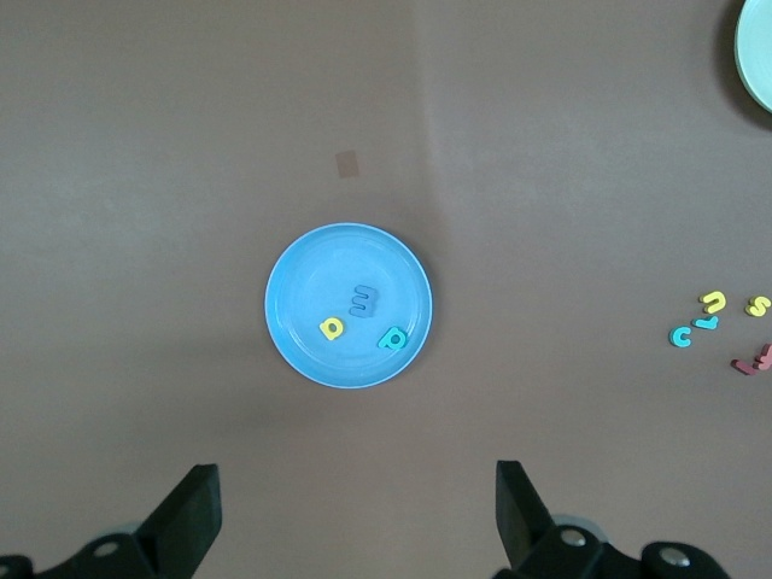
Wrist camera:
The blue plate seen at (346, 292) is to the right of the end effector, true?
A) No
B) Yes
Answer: A
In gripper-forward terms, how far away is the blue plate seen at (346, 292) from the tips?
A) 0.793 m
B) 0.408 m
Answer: B
